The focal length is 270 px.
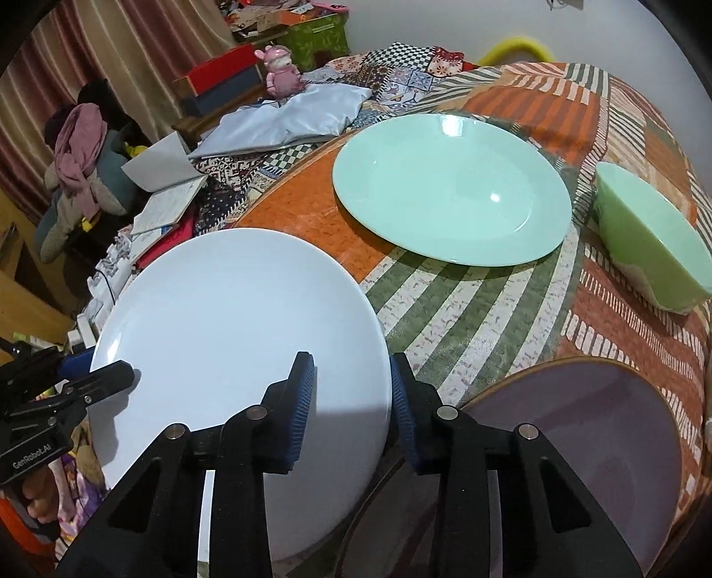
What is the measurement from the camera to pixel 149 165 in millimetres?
444

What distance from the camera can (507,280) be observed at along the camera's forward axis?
134mm

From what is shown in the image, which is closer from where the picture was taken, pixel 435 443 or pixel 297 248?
pixel 435 443

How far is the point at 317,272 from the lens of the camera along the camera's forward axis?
0.14 metres

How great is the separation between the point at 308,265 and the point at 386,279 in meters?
0.04

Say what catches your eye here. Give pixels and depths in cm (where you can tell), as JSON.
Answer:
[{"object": "mint green plate", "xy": [450, 187], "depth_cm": 18.1}, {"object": "greyish-purple plate", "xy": [592, 445]}, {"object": "pale green bowl", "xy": [654, 249]}]

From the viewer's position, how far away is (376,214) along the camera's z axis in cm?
16.4

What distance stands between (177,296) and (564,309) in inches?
9.21

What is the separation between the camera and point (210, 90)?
63.1 centimetres

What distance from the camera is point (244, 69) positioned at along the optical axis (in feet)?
2.17

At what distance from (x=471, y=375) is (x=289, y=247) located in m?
0.12

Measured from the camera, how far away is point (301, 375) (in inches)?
3.92

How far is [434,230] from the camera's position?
0.16 meters

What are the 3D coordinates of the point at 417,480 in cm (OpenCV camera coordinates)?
(2.6, 7.0, 8.4)

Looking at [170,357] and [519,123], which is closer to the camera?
[170,357]

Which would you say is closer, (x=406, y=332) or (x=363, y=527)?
(x=363, y=527)

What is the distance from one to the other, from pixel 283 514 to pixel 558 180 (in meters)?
0.28

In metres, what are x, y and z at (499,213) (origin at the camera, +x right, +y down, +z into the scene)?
(0.104, -0.056, 0.163)
